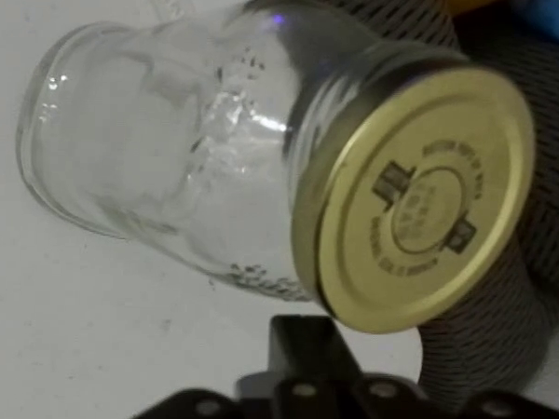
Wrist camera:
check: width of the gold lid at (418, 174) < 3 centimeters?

No.

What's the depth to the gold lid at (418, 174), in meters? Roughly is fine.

0.15 meters or so.

